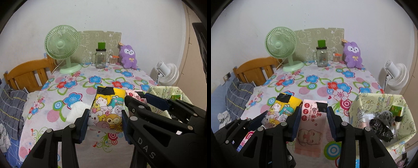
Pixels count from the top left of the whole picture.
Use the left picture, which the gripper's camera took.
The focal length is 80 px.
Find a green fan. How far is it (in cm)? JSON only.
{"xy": [62, 42], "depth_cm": 32.7}
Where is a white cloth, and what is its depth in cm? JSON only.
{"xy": [77, 111], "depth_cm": 22.5}
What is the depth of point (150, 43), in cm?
61.5
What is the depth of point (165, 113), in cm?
15.2
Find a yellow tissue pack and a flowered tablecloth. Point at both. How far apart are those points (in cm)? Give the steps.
Yellow tissue pack: at (108, 109), depth ≈ 11.2 cm
Flowered tablecloth: at (72, 90), depth ≈ 35.9 cm
Difference across the image ≈ 16.0 cm
Depth difference = 35.9 - 11.2 = 24.7 cm
Distance = sqrt(difference across the image^2 + depth difference^2) = sqrt(16.0^2 + 24.7^2) = 29.4 cm
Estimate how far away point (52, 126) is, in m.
0.207
